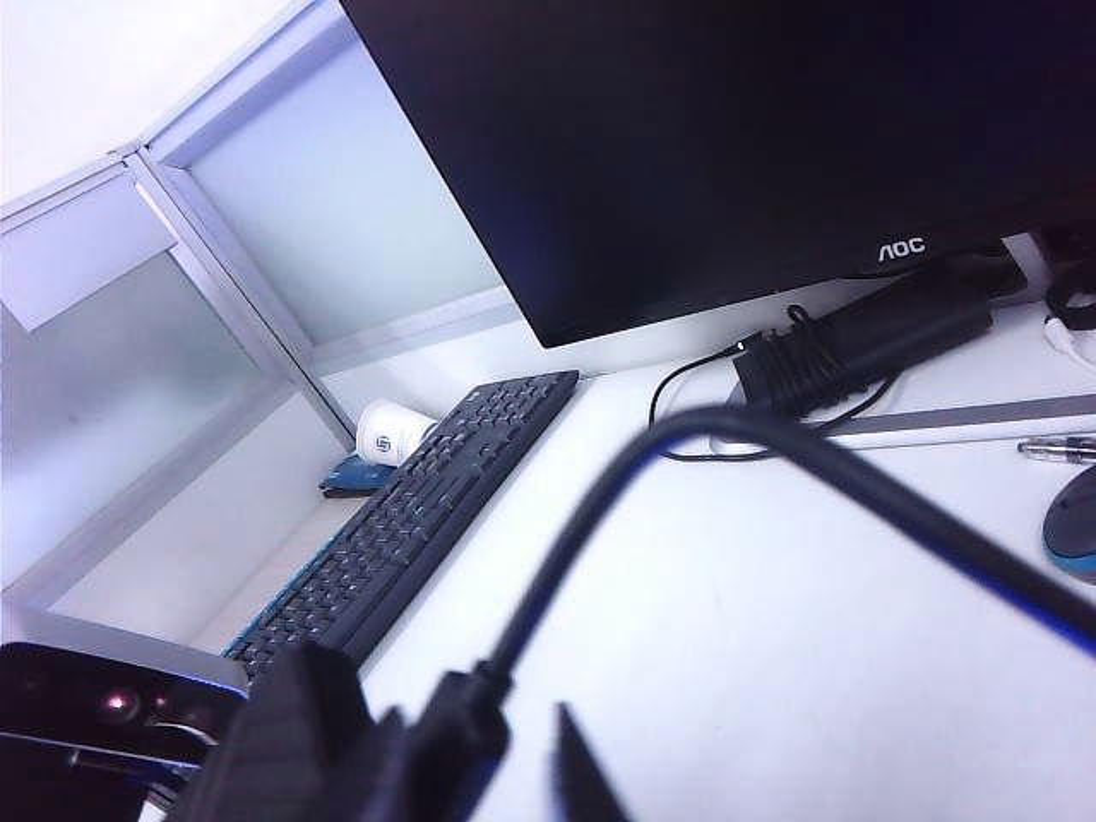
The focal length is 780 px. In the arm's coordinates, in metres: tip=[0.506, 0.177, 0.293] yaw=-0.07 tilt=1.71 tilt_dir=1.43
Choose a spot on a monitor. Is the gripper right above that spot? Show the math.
Monitor: at (653, 161)
Spot straight below the gripper: below the image
Gap right in the image ≈ 0.064 m
Gap up in the image ≈ 0.398 m
Image right, in the arm's axes = (cos(yaw), sin(yaw)) = (cos(-0.07), sin(-0.07)) = (0.998, -0.070)
Image up, in the arm's axes = (-sin(yaw), cos(yaw)) = (0.070, 0.998)
Move = gap right × image right + gap up × image up = 0.064 × (0.998, -0.070) + 0.398 × (0.070, 0.998) = (0.092, 0.393) m
Target = tip + move = (0.506, 0.177) + (0.092, 0.393) = (0.598, 0.570) m
Length of the move = √(0.092² + 0.393²) = 0.404 m
Lined up (within 0.02 m)? 0.404 ≥ 0.02, so no
